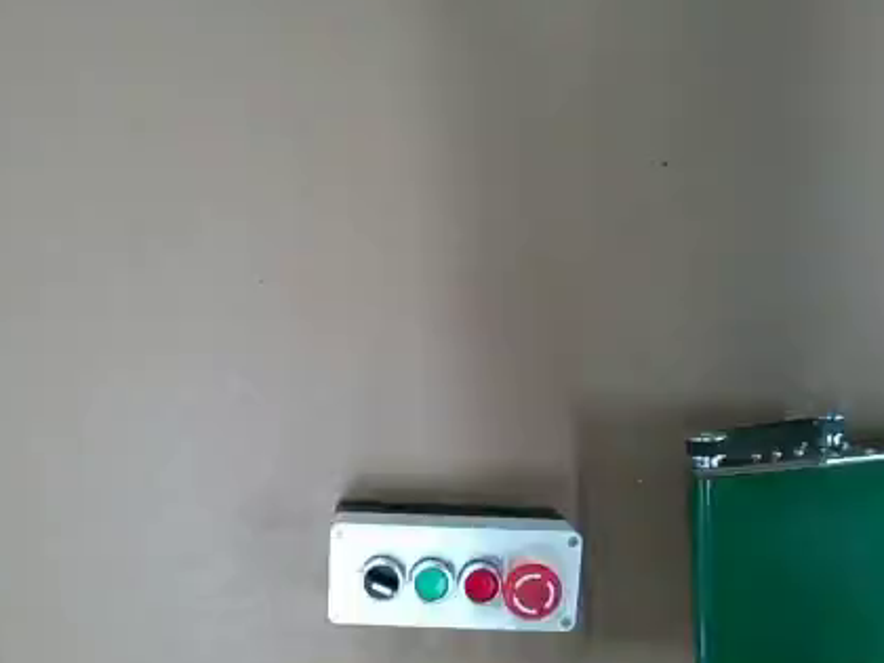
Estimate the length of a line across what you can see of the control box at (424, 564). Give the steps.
True span ~ 17.0 cm
Endpoints: (329, 560), (579, 571)
Span in the image = sqrt((579 - 329)**2 + (571 - 560)**2) = 250 px
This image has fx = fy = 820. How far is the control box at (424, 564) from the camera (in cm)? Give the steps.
Depth = focal length * true span / span in the image = 820 * 17.0 / 250 = 55.8 cm
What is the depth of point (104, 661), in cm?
62.9
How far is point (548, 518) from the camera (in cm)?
60.2
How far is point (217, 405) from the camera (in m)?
0.601
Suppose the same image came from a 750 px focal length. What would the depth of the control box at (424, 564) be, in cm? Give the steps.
Depth = focal length * true span / span in the image = 750 * 17.0 / 250 = 51.0 cm
